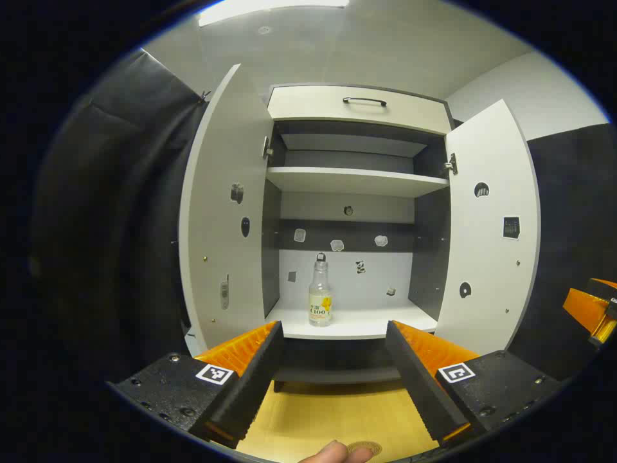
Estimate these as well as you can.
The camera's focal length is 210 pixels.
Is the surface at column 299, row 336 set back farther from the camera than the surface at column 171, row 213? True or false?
false
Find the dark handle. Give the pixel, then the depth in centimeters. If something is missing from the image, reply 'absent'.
column 384, row 104, 41.2 cm
